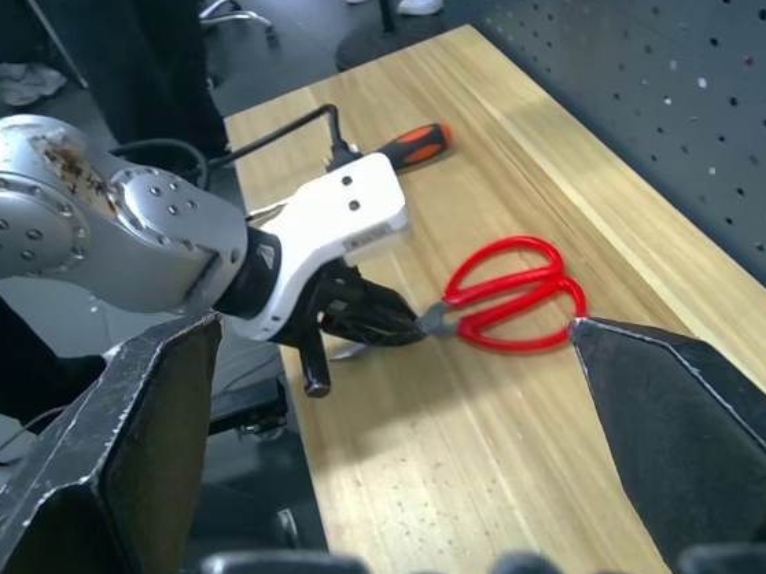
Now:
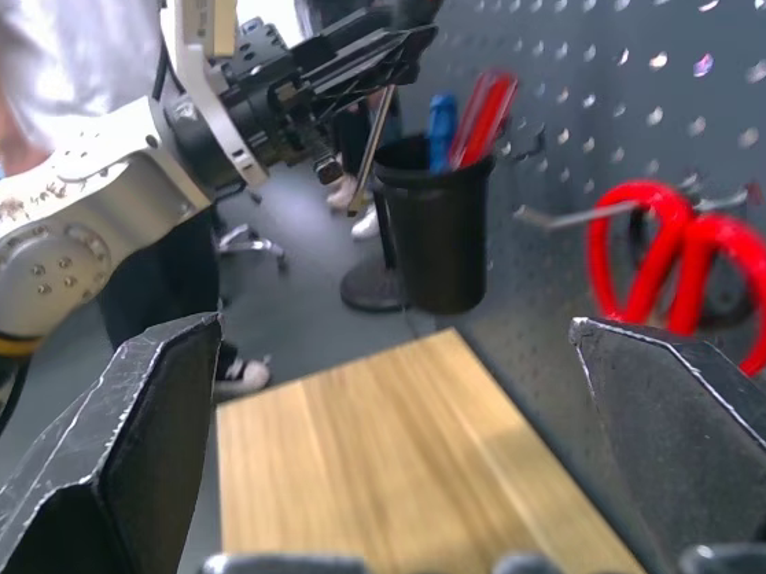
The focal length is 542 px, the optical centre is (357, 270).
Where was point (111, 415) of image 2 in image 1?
on the gripper
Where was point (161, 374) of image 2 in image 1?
on the gripper
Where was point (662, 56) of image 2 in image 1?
out of view
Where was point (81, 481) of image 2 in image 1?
on the gripper
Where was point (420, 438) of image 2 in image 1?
[439, 120]
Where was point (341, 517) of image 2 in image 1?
hidden
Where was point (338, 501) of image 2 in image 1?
hidden
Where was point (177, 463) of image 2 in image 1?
on the gripper
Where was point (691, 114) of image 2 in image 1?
out of view
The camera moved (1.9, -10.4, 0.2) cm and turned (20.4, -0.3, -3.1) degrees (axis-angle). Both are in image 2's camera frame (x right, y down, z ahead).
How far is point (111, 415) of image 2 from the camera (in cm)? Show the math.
Match in image 1: it moves with the camera, so can't triangulate
Depth by eye ≈ 6.6 cm
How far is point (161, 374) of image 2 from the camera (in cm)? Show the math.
Match in image 1: it moves with the camera, so can't triangulate
Depth by eye ≈ 7.4 cm
